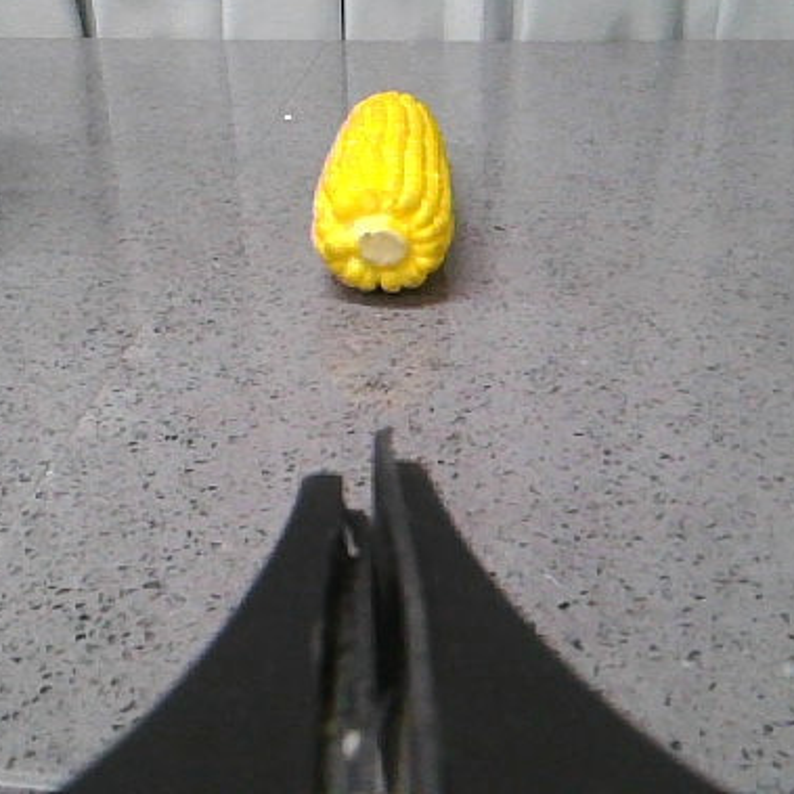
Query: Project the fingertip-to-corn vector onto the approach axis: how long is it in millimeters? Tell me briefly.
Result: 237 mm or so.
